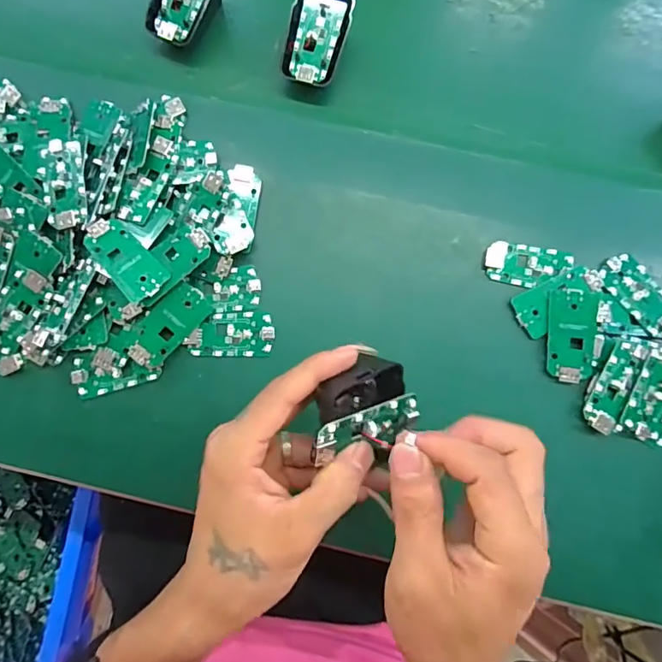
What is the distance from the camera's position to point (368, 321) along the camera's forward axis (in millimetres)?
361

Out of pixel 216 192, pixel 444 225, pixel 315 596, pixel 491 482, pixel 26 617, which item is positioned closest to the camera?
pixel 491 482

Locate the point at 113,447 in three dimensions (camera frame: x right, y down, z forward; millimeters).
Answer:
(-155, 83, 346)

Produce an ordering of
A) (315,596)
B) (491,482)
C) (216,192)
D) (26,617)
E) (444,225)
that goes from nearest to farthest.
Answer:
(491,482) < (216,192) < (444,225) < (315,596) < (26,617)

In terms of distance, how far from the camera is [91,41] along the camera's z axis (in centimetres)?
37.8

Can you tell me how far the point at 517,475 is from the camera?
0.240 m

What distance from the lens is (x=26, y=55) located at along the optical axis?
1.210 feet

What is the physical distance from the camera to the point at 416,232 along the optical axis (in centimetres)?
36.4

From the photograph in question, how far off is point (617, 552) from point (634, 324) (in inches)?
6.10

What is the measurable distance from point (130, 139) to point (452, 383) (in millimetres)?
291

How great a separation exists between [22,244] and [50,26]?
20.5 centimetres

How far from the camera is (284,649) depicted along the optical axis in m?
0.398

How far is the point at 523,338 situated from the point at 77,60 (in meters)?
0.410

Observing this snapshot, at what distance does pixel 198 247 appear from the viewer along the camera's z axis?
12.97 inches

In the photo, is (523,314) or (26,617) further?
(26,617)

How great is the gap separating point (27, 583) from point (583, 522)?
655 mm

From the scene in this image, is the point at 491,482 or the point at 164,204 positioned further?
the point at 164,204

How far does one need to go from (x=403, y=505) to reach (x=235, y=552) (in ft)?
0.265

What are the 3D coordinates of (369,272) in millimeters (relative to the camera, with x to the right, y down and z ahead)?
(28, -44, 361)

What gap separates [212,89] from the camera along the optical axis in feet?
1.243

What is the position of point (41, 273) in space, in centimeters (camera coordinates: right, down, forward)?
(-20.0, -4.0, 32.3)

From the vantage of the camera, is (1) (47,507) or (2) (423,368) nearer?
(2) (423,368)

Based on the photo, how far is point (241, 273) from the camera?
0.351 metres
